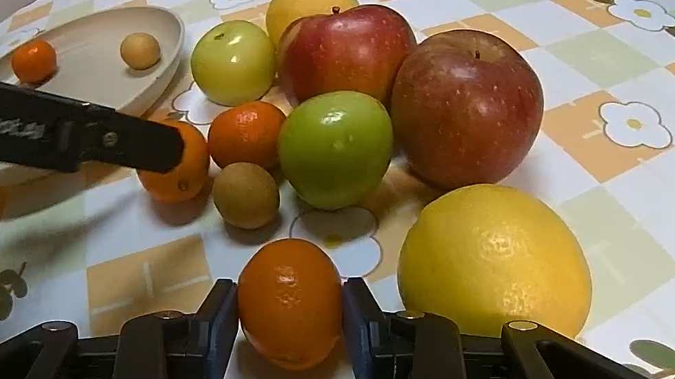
Determine the physical width of the green apple at (x=338, y=136). (in centimetres) Tell me briefly. Approximately 4.5 centimetres.
Straight-line distance, the big red apple at (x=465, y=99) to the small orange at (x=288, y=289)? (in centimetres) Tell me briefly. Around 9.3 centimetres, point to point.
hey which is further back, the big yellow fruit at (x=487, y=255) or the green apple at (x=338, y=136)
Answer in a sentence. The green apple is further away.
I want the one farther from the camera, the small orange at (x=288, y=289) or the big red apple at (x=465, y=99). Tell me briefly. Probably the big red apple.
